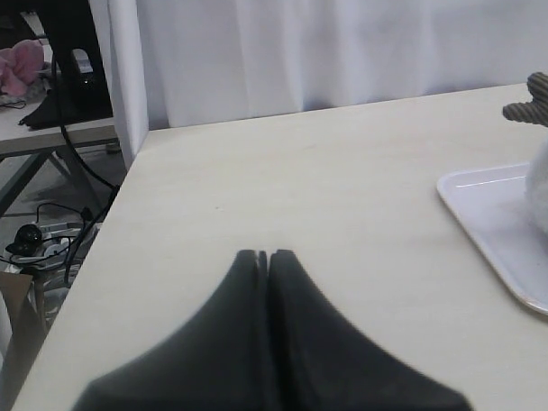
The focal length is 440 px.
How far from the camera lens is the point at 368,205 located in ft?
1.556

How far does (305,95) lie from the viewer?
2.249ft

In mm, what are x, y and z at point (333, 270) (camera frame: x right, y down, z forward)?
(53, 59, 404)

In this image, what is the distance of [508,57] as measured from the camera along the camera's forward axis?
2.166ft

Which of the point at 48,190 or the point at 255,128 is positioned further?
the point at 48,190

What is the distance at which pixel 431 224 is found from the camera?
436 mm

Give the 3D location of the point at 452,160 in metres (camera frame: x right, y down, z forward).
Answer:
(0.209, -0.053, 0.524)

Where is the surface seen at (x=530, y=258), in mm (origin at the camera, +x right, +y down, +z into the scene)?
(217, 44, 383)

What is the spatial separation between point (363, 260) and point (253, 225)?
0.125m

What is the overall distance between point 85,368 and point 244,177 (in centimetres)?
28.1

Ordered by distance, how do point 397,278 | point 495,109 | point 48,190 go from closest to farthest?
1. point 397,278
2. point 495,109
3. point 48,190

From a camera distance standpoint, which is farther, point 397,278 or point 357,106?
point 357,106

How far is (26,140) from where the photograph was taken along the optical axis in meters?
0.779

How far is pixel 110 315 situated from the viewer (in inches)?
15.62

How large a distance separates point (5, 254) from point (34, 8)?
1.183 m

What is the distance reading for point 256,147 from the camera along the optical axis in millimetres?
617

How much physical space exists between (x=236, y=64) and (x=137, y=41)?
0.141m

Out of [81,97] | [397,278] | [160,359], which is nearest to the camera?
[160,359]

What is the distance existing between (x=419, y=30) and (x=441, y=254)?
1.245 ft

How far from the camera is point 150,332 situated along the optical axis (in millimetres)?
376

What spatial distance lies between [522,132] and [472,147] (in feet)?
0.230

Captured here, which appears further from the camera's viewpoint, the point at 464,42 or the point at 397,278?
the point at 464,42

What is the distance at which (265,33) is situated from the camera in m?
0.623
